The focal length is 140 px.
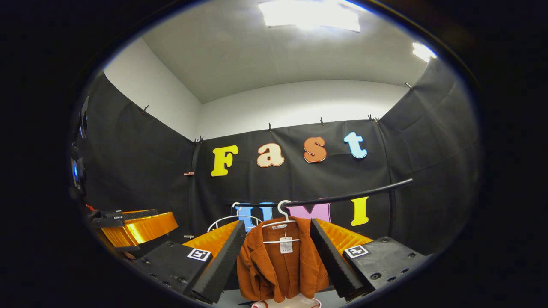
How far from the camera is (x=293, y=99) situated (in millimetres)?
1956

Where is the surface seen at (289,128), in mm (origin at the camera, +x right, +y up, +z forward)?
(138, 308, 1263)

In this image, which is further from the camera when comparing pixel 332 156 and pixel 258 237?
pixel 332 156

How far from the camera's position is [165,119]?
143.3 centimetres

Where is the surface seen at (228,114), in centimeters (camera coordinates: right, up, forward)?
(-74.1, 77.3, 199.4)

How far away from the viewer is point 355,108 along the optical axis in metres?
1.726

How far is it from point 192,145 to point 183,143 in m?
0.128

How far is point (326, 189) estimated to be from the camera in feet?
3.161

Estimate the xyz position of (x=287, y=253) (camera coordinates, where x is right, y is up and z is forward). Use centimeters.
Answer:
(5.0, -42.6, 41.0)

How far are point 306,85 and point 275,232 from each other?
8.139 feet

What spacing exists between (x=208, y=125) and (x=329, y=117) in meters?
1.818

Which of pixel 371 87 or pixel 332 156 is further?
pixel 371 87

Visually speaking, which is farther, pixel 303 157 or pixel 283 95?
pixel 283 95

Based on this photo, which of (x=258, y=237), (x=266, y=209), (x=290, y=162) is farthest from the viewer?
(x=290, y=162)

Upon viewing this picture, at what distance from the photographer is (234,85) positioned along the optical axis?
82.08 inches

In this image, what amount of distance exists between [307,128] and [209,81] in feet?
6.631

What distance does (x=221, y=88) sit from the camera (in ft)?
6.863

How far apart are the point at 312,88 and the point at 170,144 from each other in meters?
2.268

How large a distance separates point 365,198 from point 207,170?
4.567 ft

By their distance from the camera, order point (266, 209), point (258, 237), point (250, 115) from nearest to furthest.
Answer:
point (258, 237), point (266, 209), point (250, 115)

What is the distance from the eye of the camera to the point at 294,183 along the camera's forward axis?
1.029 m

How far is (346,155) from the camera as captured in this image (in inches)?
41.37

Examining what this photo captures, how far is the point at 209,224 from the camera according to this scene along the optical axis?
3.122 ft
